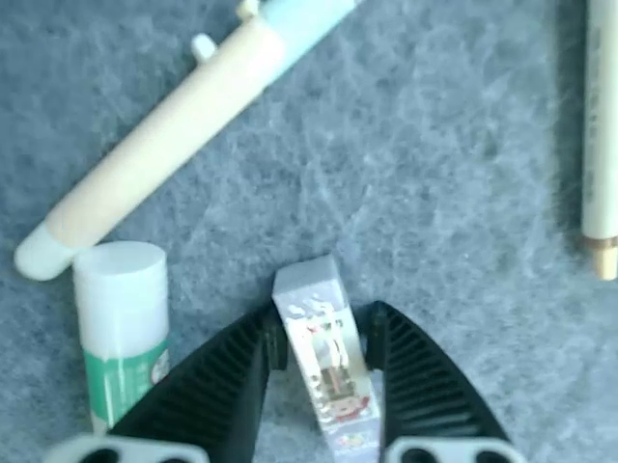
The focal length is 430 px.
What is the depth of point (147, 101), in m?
0.10
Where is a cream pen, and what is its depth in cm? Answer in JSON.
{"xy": [165, 135], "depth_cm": 9.2}
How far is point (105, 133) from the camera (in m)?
0.10
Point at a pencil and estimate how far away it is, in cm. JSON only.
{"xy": [601, 135], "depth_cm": 9.6}
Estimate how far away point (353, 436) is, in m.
0.11
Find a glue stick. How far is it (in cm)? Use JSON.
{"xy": [121, 319], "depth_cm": 9.9}
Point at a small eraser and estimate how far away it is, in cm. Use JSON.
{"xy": [323, 358], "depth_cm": 10.3}
